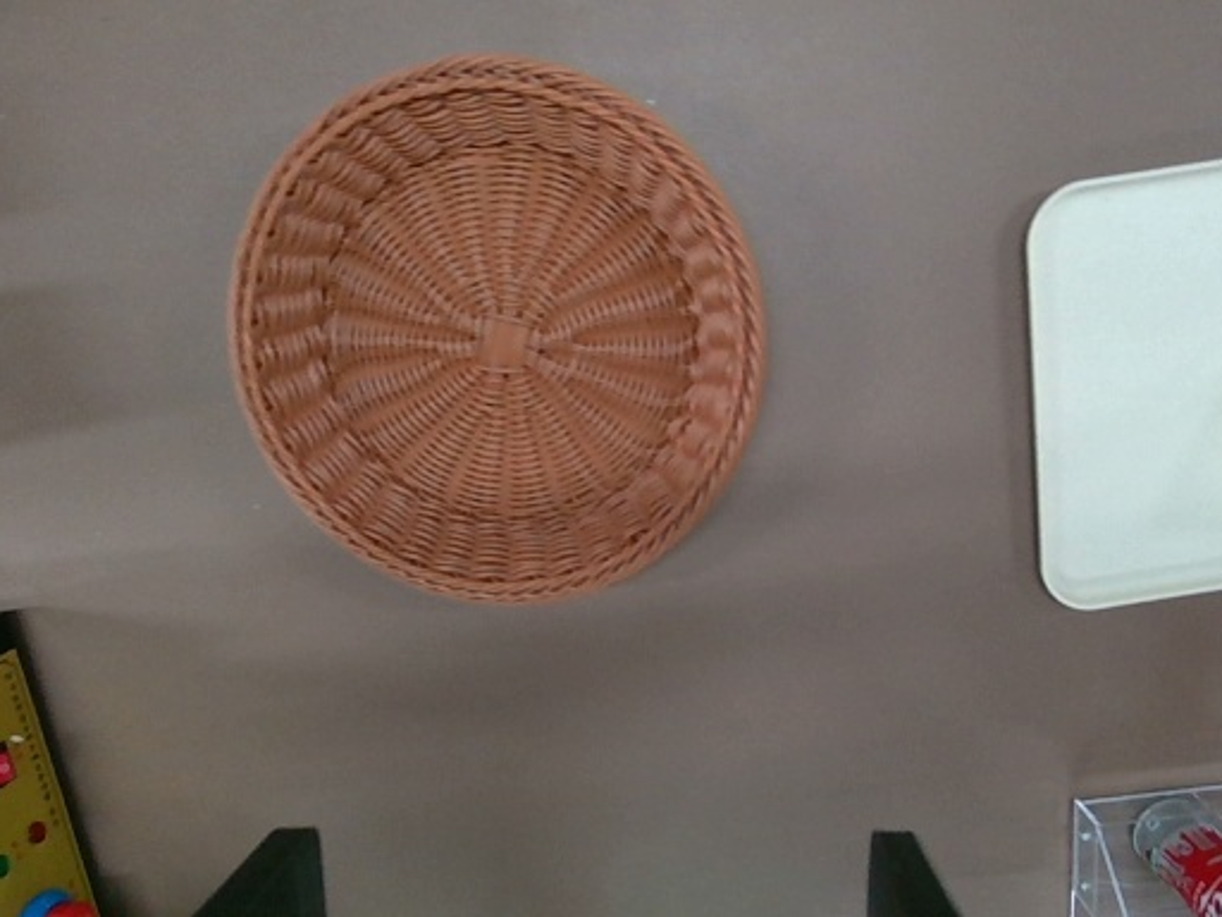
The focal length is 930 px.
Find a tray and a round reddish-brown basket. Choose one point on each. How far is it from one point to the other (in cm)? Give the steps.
Tray: pixel (1168, 273), depth: about 55.5 cm
Round reddish-brown basket: pixel (500, 349), depth: about 54.5 cm
Offset across the image: about 40.4 cm
Depth offset = 55.5 - 54.5 = 1.0 cm
Total distance = sqrt(offset across the image^2 + depth offset^2) = sqrt(40.4^2 + 1.0^2) = 40.4 cm
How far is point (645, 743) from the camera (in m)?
0.636
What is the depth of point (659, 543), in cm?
53.8
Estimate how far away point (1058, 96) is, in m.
0.528
